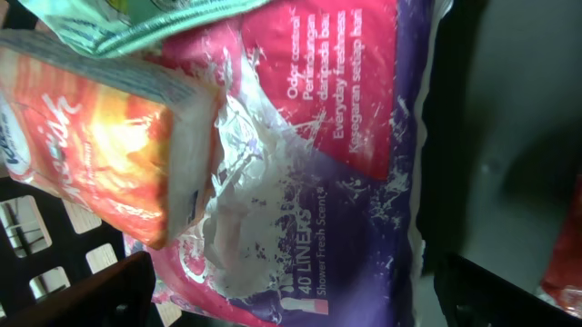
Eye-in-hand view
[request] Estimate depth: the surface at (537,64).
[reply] 10.7 centimetres
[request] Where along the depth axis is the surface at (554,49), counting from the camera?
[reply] 10.5 centimetres
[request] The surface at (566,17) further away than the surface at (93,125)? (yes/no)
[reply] Yes
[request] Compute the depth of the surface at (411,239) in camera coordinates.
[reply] 9.6 centimetres
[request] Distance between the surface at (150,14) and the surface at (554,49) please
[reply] 13.5 centimetres
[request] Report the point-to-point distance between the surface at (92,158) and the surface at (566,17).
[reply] 16.1 centimetres
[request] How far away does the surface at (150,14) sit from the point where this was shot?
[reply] 8.3 centimetres
